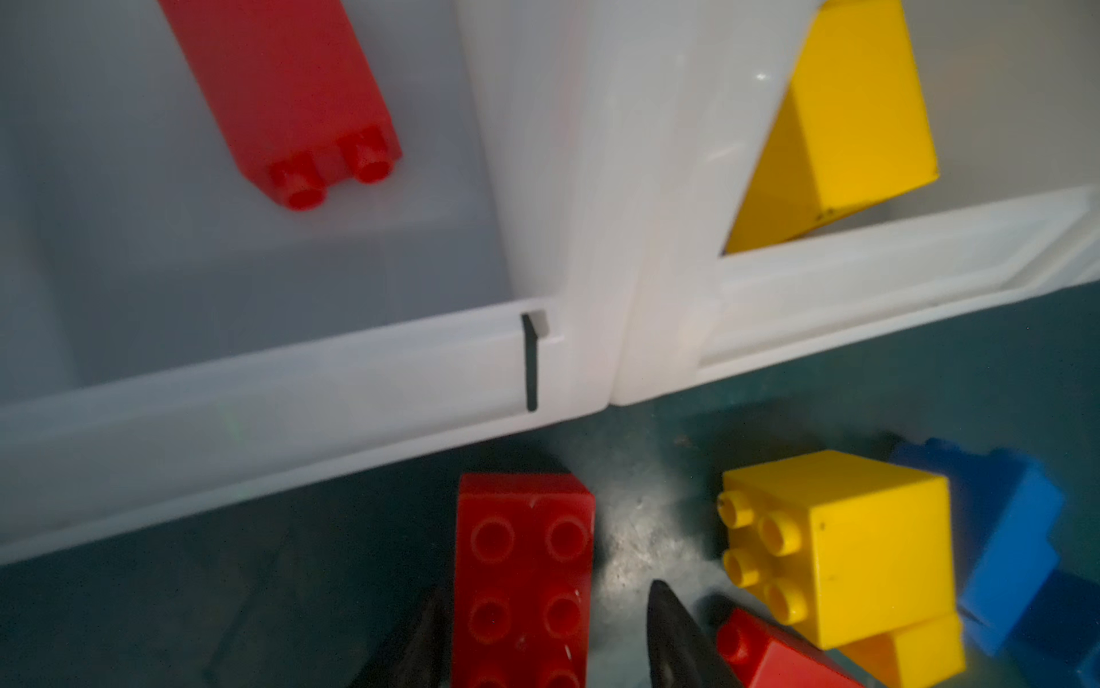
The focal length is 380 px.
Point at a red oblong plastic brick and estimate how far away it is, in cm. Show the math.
Position in the image: (525, 517)
Endpoints: (455, 579), (590, 584)
Apparent size = √((590 − 455)² + (584 − 579)²) = 135 px
True size ≈ 3.1 cm
Depth = focal length × true size / apparent size = 380 × 3.1 / 135 = 8.7 cm
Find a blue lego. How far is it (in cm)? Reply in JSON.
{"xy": [998, 512], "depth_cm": 10.2}
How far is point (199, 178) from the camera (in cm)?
8.9
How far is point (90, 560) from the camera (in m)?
0.089
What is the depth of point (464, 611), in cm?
8.6
